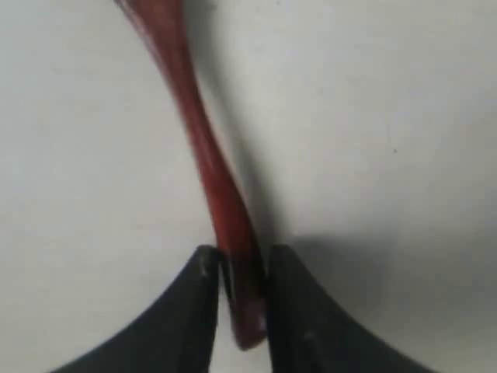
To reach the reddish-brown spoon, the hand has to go left.
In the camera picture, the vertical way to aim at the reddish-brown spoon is up.
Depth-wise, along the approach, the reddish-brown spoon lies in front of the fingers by 0.7 centimeters.
